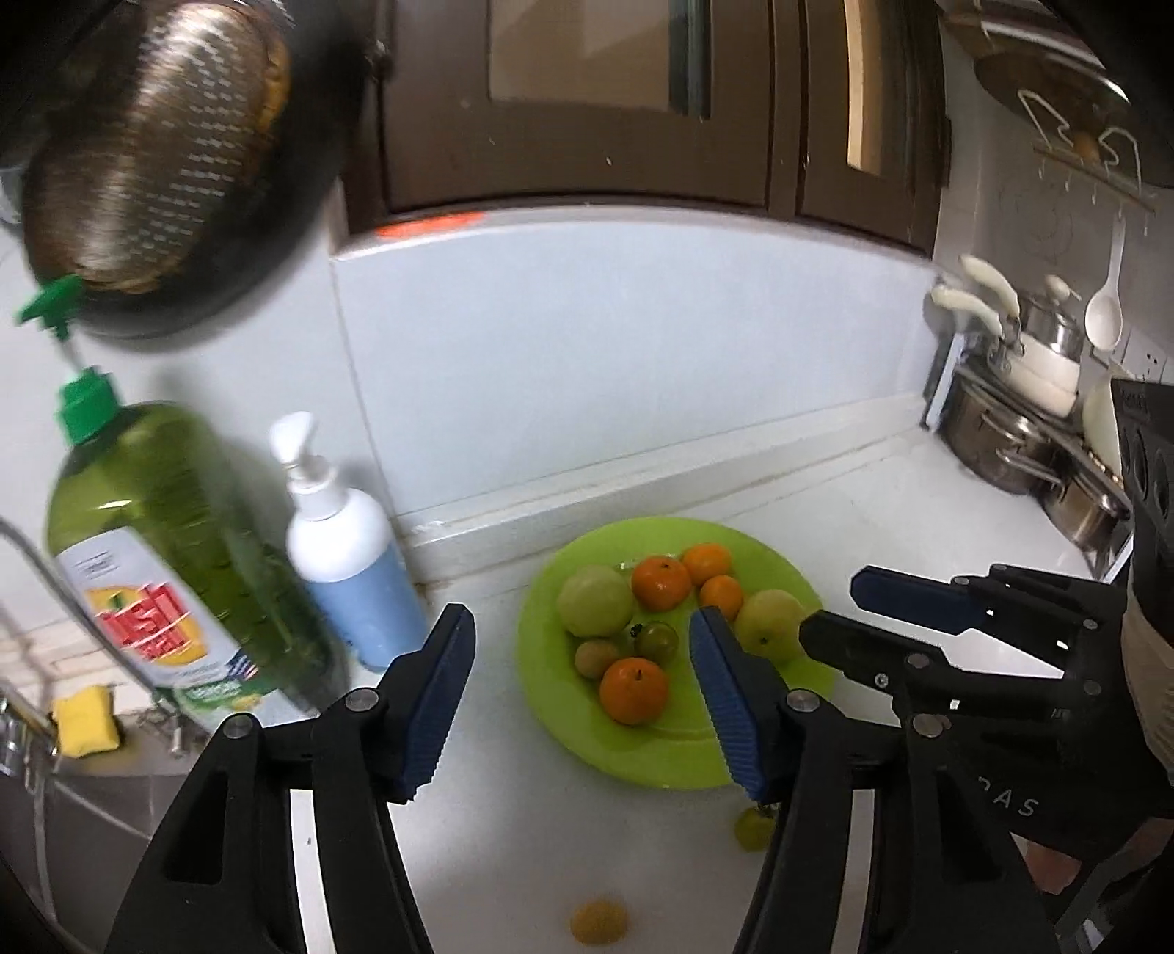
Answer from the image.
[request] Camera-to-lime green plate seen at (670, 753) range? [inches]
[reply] ~8.9 inches
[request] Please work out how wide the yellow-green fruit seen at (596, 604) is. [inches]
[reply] ~2.0 inches
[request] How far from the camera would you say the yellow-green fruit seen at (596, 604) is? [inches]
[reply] ~10.8 inches
